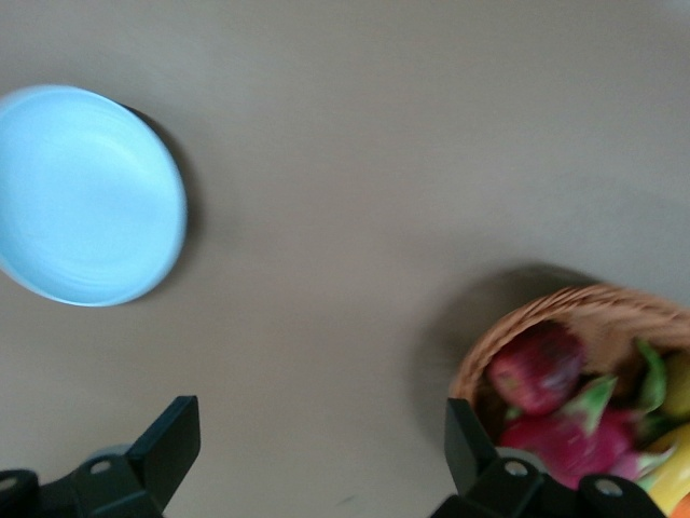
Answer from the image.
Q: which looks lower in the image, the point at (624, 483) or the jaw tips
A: The point at (624, 483) is lower in the image.
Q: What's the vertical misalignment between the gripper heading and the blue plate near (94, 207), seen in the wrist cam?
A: You need 3.7 inches up.
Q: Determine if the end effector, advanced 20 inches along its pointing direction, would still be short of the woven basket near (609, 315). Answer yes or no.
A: No.
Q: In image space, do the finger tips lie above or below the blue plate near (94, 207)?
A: The finger tips appear below the blue plate near (94, 207) in the camera image.
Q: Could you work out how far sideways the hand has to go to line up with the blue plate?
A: From here, 9.2 inches left.
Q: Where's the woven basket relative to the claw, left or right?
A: For the woven basket, it's right.
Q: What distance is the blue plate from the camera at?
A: It's about 15.7 inches away.
